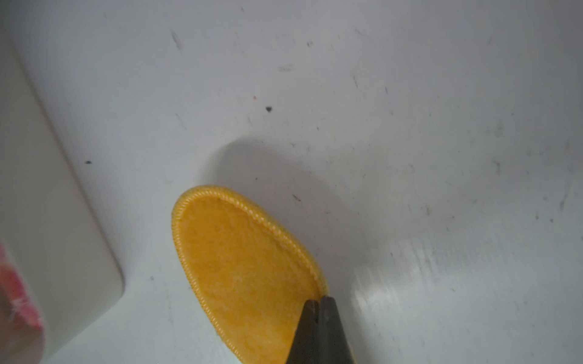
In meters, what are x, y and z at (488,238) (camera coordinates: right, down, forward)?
(0.086, 0.021, 0.096)

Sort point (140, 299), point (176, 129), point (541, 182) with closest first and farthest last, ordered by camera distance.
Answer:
point (541, 182) → point (176, 129) → point (140, 299)

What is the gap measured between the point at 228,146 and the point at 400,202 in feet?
0.309

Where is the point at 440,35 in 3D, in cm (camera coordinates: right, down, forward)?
(5.8, -6.3, 8.9)

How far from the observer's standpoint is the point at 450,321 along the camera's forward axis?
0.103 meters

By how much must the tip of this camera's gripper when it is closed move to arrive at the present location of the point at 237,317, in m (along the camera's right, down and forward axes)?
(-0.038, 0.014, 0.016)

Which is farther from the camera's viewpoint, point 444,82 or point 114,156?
point 114,156

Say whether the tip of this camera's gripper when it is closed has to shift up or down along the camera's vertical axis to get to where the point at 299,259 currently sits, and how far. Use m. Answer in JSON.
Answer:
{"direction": "up", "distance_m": 0.021}

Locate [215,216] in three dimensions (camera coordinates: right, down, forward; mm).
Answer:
(-44, 13, 100)

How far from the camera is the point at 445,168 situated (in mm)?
95

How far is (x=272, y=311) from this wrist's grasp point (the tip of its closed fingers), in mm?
22

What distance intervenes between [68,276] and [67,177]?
5.8cm

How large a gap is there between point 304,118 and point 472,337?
0.438 ft

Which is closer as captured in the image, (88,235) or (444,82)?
(444,82)

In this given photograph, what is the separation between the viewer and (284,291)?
101 millimetres

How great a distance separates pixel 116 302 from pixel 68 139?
10.7 cm

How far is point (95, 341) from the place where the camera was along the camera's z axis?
0.497ft

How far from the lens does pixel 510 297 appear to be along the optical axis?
0.097 m

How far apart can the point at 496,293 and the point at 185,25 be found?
0.666 feet

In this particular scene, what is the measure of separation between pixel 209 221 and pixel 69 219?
0.327ft

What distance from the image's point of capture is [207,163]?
0.116 meters

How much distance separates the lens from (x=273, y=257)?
0.324 ft

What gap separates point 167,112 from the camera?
0.384 feet

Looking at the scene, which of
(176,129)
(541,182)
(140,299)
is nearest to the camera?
(541,182)

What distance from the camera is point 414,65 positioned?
92mm

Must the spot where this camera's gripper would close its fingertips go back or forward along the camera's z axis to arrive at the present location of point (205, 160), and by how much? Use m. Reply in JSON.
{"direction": "forward", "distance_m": 0.021}

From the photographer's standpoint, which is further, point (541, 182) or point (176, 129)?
point (176, 129)
